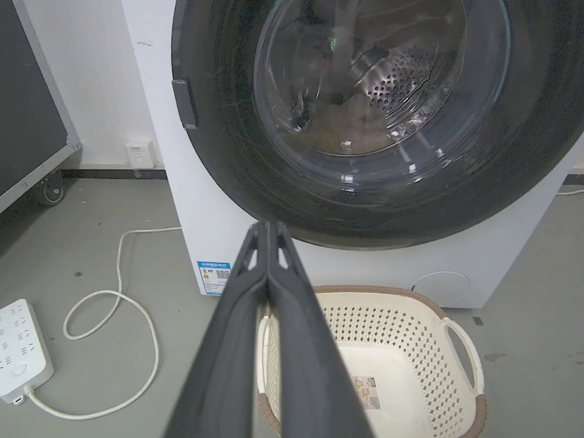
Locate a door and estimate the distance from the camera (millimetres).
=> [395, 104], 424 mm
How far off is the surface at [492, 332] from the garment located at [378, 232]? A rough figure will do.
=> The camera can't see the garment from here.
The surface at [130, 255] or the surface at [329, 115], which one's closer?
=> the surface at [329, 115]
